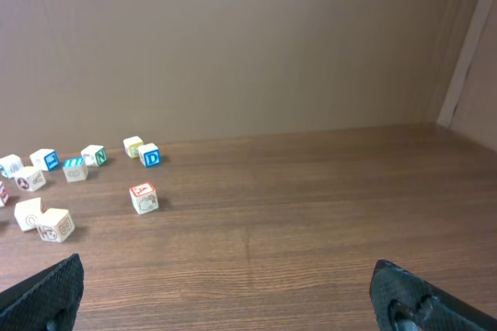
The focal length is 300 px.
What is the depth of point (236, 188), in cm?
47.0
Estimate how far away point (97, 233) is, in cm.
39.1
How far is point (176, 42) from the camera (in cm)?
54.1
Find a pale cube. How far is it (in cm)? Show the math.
Position in the image: (55, 225)
Opposite edges: (48, 210), (62, 241)
Size in pixels = sqrt((62 - 48)^2 + (241 - 210)^2) = 34 px
Real size ≈ 4.4 cm
Depth = focal length * real size / size in pixels = 300 * 4.4 / 34 = 38.8 cm
